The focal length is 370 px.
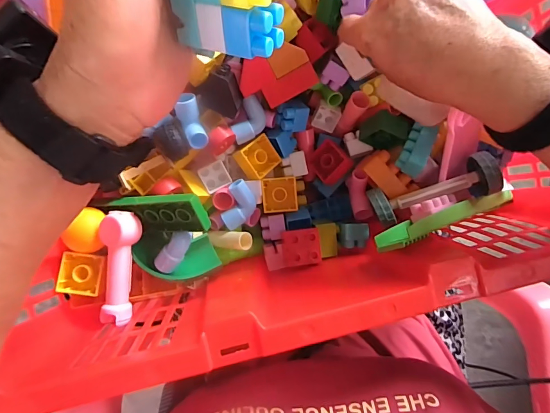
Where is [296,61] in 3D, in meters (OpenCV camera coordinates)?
(0.018, -0.123, 0.308)

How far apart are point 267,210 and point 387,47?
0.174 metres

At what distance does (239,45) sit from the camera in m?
0.183

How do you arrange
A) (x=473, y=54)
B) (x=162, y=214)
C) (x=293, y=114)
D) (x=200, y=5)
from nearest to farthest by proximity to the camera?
(x=200, y=5) < (x=473, y=54) < (x=162, y=214) < (x=293, y=114)

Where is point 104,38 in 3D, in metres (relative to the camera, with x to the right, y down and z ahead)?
(-0.070, -0.069, 0.151)

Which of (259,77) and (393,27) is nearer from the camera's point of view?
(393,27)

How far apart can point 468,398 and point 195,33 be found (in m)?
0.309

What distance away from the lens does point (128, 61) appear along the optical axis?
0.161 meters

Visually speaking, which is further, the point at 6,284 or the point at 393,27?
the point at 393,27

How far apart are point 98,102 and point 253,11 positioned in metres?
0.083

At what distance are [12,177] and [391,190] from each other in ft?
0.921

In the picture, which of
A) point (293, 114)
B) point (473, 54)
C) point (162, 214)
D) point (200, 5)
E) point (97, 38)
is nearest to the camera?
point (97, 38)

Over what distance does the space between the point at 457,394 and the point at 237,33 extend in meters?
0.291

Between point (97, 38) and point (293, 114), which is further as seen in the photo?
point (293, 114)

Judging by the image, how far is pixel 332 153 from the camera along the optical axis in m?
0.352

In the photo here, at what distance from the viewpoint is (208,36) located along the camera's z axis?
18.7 centimetres

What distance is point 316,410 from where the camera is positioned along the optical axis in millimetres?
276

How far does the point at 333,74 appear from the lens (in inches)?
13.23

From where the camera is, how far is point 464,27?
21.7 cm

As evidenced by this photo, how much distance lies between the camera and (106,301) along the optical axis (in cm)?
29.8

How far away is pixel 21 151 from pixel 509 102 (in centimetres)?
25.7

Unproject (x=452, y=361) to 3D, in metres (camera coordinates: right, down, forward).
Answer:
(0.211, 0.184, 0.439)

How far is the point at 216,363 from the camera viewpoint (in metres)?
0.239
